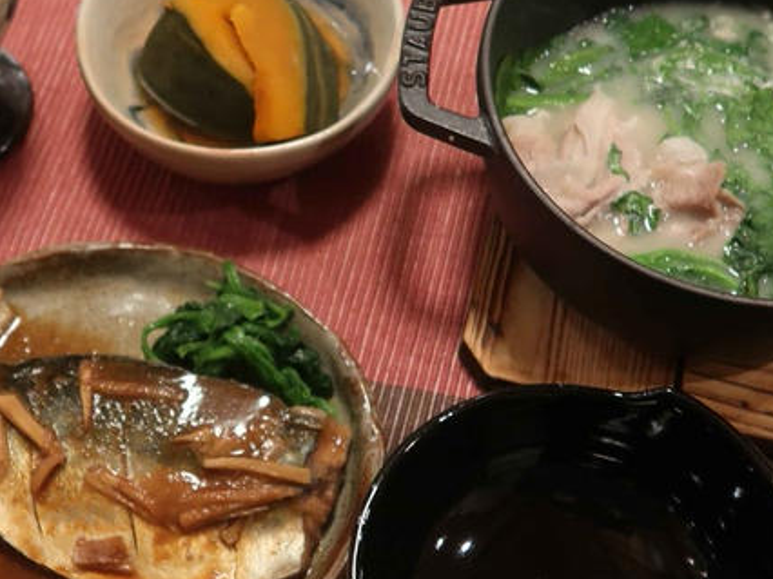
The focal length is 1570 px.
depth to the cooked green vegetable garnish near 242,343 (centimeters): 59.2
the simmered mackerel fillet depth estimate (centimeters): 57.9
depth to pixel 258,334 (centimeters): 59.6
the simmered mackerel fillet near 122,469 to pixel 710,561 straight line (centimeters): 21.2
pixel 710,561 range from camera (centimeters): 54.5
